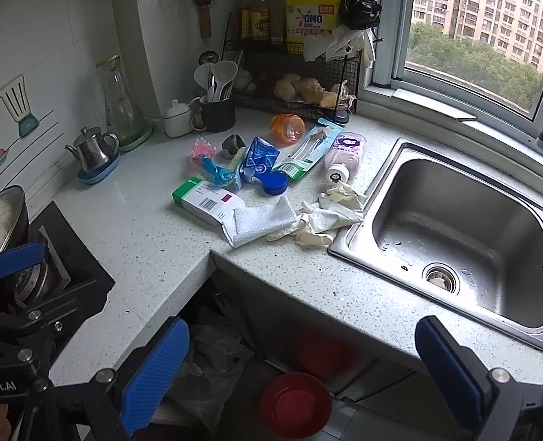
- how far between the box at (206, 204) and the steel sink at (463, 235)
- 61.6 cm.
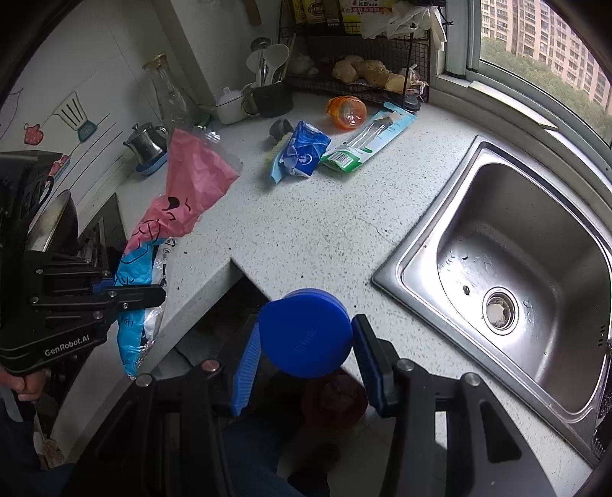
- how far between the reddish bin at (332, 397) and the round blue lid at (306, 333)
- 81.0 cm.
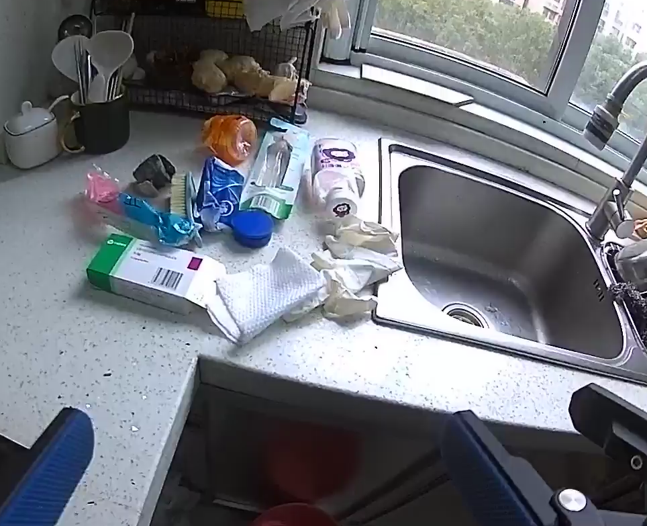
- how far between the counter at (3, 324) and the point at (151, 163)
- 25.0 cm.
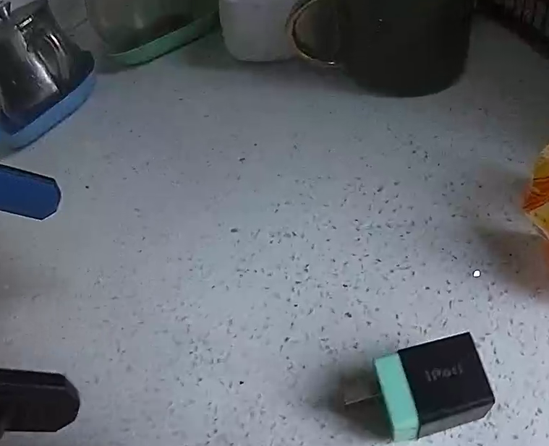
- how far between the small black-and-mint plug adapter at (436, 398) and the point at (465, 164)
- 14.3 cm.
